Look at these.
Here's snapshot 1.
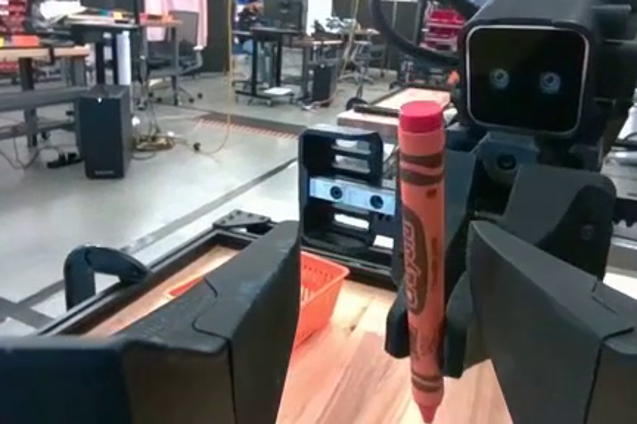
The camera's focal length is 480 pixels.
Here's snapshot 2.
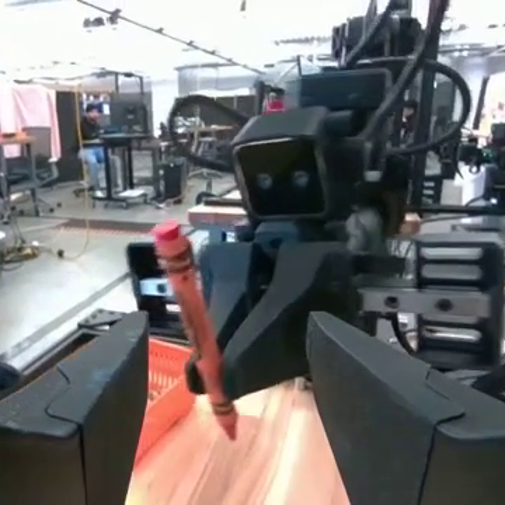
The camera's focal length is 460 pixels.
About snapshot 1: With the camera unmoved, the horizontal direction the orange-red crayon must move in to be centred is left.
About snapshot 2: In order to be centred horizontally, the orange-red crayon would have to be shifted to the right.
